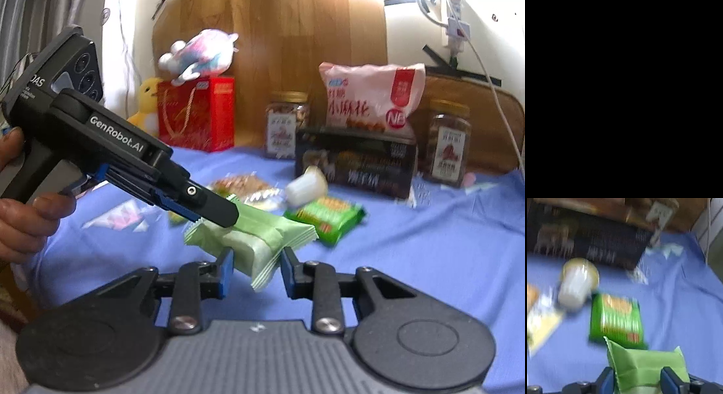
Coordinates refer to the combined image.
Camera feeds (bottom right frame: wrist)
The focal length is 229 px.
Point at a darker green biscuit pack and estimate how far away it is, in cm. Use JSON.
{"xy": [615, 321], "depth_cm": 25.8}
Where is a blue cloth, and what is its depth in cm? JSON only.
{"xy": [697, 317], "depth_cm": 39.9}
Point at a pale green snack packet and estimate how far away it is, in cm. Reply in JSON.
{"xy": [646, 375], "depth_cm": 14.8}
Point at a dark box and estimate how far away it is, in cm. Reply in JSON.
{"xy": [584, 241], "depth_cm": 32.5}
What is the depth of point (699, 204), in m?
0.647
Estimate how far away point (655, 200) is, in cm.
45.7
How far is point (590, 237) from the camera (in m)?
0.324
